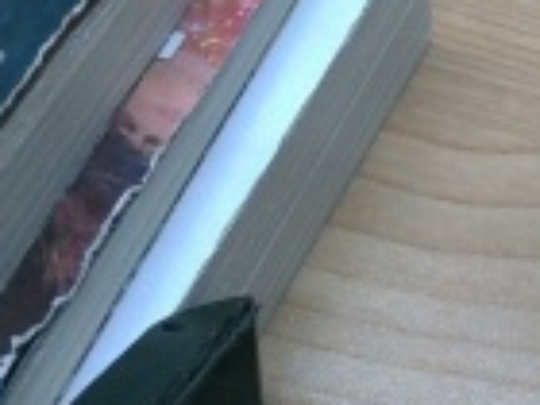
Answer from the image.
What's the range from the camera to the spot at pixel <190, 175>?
109 mm
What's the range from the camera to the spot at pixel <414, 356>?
109 mm
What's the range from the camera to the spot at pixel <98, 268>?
99 mm
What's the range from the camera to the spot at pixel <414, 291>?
115 mm
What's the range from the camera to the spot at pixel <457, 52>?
139 mm
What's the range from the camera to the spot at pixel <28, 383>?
92 mm
